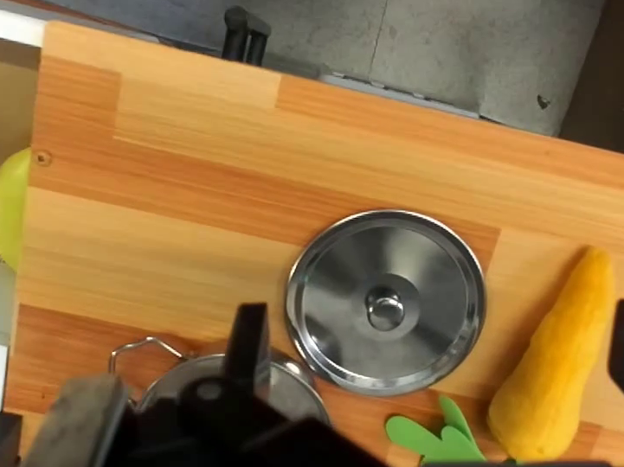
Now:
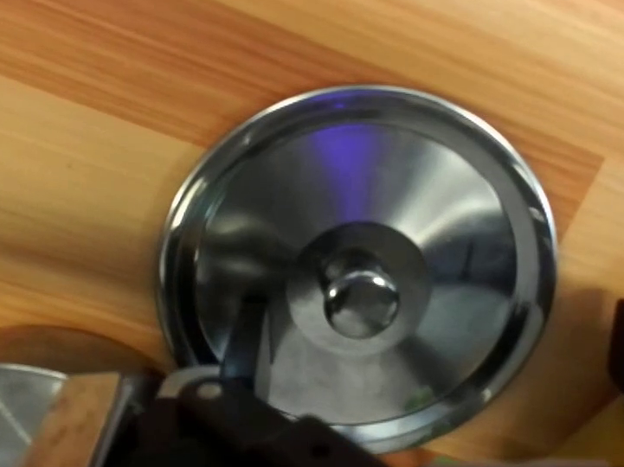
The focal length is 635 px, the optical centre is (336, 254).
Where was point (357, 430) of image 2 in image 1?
[393, 380]
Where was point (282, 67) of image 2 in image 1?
[336, 206]
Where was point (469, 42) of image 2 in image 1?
[423, 184]
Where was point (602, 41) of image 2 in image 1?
[488, 175]
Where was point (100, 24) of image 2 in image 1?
[253, 198]
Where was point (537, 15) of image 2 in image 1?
[454, 168]
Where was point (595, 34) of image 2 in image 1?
[484, 172]
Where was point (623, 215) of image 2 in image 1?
[516, 255]
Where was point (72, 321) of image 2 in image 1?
hidden
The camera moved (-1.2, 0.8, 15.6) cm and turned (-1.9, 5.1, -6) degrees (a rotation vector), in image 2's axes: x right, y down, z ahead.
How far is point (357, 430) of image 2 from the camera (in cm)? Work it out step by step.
Same point in image 1: (393, 380)
Lens distortion: small
Corrected for the turn = (393, 380) rotated by (1.9, -5.1, 6) degrees = (324, 360)
Parallax in y = 360 − 430 = -70 px
Pixels from centre = 360 − 254 = 106 px
Depth = (focal length × move down − pixels from centre × move ahead) ÷ parallax = (635 × 0.8 − 106 × 15.6) ÷ (-70) = (508 − 1653.6) ÷ (-70) = -1145.6 ÷ (-70) = 16.4 cm
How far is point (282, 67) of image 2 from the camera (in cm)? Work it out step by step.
Same point in image 1: (336, 206)
Lens distortion: small
Corrected for the turn = (336, 206) rotated by (1.9, -5.1, 6) degrees = (286, 182)
Parallax in y = 182 − 67 = 115 px
Pixels from centre = 182 − 254 = -72 px
Depth = (focal length × move down − pixels from centre × move ahead) ÷ parallax = (635 × 0.8 − (-72) × 15.6) ÷ 115 = (508 − (-1123.2)) ÷ 115 = 1631.2 ÷ 115 = 14.2 cm
